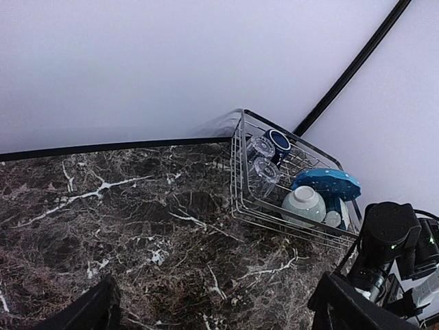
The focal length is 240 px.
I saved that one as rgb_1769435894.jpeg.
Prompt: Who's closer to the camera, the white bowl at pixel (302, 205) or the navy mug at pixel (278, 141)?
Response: the white bowl

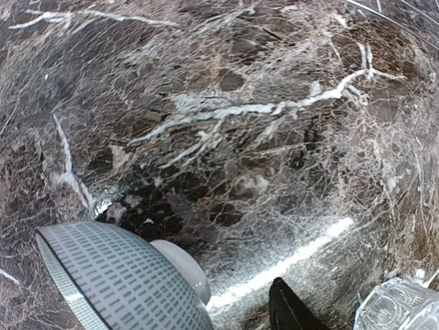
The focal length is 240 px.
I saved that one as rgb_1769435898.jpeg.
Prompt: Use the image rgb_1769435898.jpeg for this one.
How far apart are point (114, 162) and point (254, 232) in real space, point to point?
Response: 9.8 cm

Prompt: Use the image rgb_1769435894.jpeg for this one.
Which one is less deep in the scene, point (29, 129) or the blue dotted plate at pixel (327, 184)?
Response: point (29, 129)

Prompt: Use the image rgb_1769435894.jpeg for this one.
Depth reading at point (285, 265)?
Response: 48.2 cm

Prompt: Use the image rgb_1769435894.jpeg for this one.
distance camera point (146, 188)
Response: 45.0 cm

